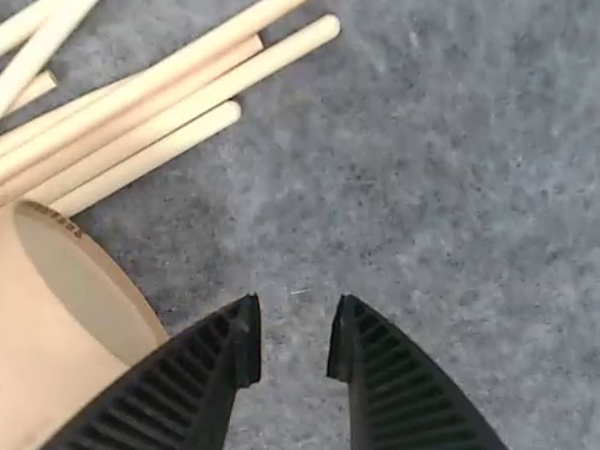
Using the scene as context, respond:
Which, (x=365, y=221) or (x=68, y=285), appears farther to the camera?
(x=365, y=221)

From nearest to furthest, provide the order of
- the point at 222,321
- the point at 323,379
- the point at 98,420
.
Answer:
the point at 98,420
the point at 222,321
the point at 323,379

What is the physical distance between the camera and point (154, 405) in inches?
3.79

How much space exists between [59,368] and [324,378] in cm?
7.8

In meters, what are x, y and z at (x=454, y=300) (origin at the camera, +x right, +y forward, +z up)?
(0.041, 0.152, -0.020)

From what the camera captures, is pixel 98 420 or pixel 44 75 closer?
pixel 98 420

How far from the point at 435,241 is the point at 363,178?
0.083 ft

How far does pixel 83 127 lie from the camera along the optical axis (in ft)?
0.455

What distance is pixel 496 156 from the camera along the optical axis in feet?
0.472

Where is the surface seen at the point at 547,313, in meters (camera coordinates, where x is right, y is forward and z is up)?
(0.065, 0.152, -0.023)

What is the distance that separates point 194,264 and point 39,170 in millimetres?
46

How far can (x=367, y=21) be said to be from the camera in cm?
13.8

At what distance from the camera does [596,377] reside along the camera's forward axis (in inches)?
6.13

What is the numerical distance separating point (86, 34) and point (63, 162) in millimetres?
32

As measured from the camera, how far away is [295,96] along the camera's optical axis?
141 millimetres

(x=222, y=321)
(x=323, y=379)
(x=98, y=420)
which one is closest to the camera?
(x=98, y=420)

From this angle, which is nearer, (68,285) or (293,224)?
(68,285)

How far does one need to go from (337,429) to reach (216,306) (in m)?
0.049

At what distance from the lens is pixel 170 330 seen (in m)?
0.154

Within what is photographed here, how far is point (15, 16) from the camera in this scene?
0.136m

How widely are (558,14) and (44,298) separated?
0.130 meters

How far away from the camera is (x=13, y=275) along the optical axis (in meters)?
0.102

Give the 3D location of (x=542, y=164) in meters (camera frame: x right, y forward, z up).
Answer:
(0.061, 0.144, 0.015)
